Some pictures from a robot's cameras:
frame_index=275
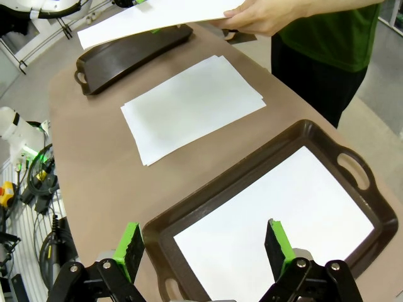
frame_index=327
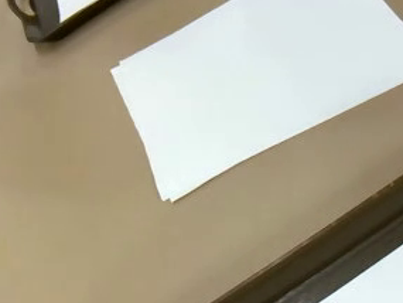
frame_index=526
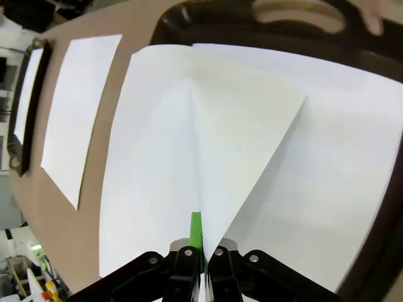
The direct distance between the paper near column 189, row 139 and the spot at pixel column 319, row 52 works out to 13 cm.
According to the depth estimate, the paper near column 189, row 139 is 20 cm from the camera.
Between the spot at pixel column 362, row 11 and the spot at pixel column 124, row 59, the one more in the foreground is the spot at pixel column 362, row 11.
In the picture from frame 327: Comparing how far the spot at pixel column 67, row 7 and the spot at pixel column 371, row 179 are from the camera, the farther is the spot at pixel column 67, row 7.
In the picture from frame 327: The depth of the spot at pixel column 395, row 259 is 37 cm.
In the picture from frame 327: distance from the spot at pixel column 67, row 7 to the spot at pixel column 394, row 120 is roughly 50 cm
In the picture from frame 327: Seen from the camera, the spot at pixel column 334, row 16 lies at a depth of 53 cm.
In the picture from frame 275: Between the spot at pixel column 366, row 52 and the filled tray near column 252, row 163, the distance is 47 cm.
